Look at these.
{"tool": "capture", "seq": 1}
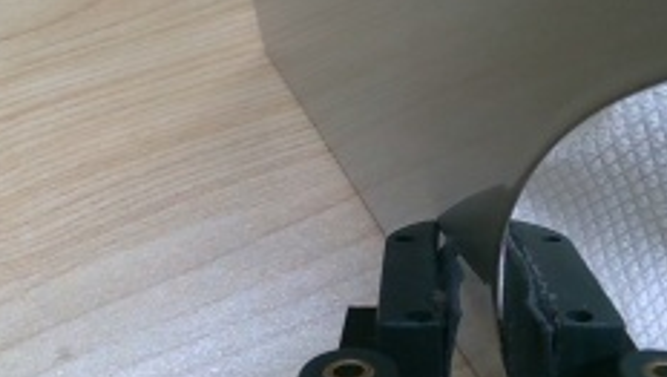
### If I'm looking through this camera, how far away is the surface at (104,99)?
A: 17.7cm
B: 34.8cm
A: 17.7cm

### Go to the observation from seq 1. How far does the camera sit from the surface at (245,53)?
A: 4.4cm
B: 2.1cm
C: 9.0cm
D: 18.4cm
D: 18.4cm

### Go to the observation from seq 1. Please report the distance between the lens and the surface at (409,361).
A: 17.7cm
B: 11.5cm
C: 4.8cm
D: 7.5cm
D: 7.5cm

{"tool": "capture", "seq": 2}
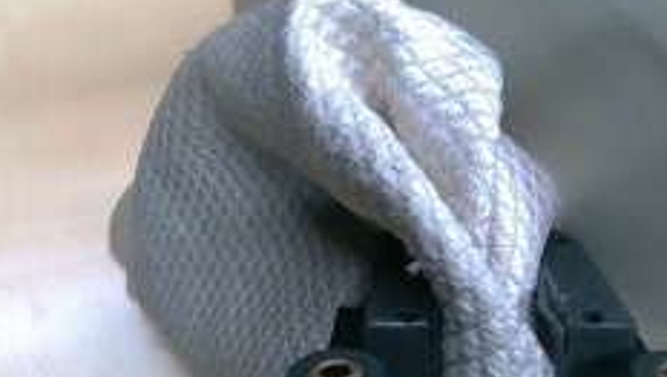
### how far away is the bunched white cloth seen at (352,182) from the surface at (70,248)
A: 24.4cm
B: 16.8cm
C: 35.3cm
B: 16.8cm

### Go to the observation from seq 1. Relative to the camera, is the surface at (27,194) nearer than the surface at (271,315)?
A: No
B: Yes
A: No

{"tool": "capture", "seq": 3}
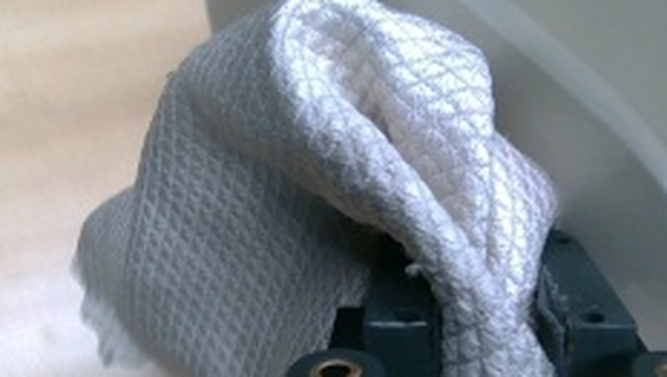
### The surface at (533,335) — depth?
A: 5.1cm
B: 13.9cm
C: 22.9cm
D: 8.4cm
D: 8.4cm

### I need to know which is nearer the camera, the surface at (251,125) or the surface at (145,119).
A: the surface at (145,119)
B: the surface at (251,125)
B: the surface at (251,125)

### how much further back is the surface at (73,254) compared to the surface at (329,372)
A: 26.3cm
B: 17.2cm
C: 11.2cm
B: 17.2cm

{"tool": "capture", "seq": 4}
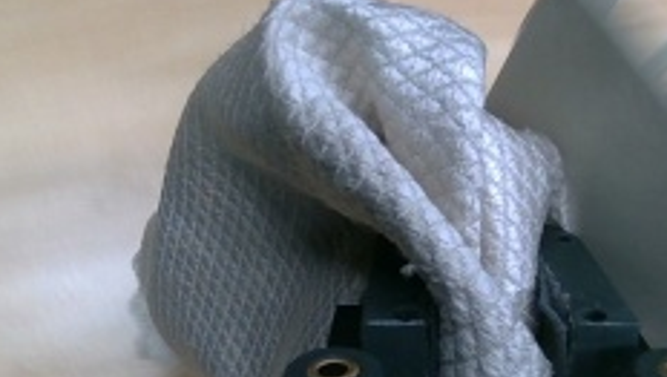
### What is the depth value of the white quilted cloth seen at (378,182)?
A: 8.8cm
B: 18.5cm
A: 8.8cm

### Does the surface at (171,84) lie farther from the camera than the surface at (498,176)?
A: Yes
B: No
A: Yes

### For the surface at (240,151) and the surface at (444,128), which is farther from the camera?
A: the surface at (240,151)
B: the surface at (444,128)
A: the surface at (240,151)

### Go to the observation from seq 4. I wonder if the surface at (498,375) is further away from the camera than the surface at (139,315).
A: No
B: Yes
A: No

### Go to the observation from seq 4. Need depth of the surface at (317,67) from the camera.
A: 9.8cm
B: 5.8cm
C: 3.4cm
A: 9.8cm

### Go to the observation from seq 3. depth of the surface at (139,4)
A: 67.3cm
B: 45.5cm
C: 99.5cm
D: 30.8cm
D: 30.8cm

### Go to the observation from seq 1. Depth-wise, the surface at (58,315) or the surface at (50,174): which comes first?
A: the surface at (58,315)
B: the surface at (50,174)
A: the surface at (58,315)

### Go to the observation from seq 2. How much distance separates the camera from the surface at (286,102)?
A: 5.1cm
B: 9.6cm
B: 9.6cm

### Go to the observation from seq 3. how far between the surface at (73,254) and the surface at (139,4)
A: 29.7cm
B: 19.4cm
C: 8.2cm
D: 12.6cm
D: 12.6cm

